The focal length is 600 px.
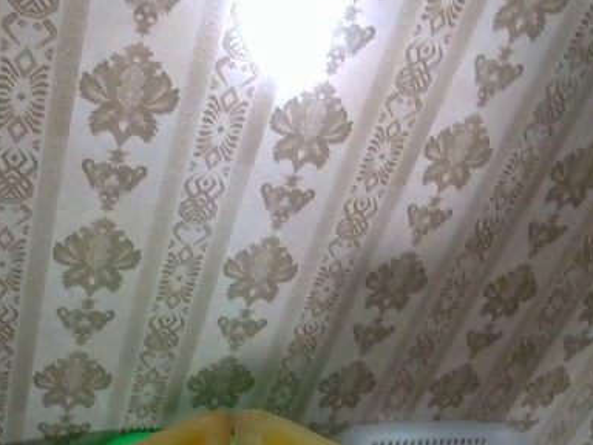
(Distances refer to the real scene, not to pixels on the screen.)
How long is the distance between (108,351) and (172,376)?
6.9 centimetres

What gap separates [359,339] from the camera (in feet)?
2.01

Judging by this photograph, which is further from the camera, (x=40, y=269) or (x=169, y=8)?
(x=40, y=269)

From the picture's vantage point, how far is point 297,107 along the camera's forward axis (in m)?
0.46

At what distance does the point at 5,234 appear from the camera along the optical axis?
0.42 metres

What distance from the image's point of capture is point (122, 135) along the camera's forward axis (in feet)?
1.37

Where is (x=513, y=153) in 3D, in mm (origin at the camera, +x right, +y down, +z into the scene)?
(188, -60, 553)

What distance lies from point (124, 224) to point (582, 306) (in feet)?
1.71

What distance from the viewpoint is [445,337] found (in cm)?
65.4

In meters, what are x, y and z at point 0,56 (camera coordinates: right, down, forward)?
(-0.188, -0.106, 0.362)

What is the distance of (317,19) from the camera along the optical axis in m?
0.43

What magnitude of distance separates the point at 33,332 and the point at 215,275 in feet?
0.52

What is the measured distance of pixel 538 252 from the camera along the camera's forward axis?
0.63 meters

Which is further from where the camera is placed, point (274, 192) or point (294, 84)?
point (274, 192)

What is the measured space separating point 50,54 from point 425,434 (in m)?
0.57

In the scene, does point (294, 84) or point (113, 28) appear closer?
point (113, 28)

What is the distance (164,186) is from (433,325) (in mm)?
331

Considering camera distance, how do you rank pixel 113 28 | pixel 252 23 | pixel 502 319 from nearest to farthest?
1. pixel 113 28
2. pixel 252 23
3. pixel 502 319

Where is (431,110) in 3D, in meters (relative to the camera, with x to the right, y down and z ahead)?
(0.107, -0.090, 0.500)

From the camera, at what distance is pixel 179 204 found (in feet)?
1.52

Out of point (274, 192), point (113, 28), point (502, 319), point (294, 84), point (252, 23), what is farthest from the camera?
point (502, 319)

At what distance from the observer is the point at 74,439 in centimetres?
55.4

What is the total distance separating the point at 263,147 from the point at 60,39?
167 millimetres
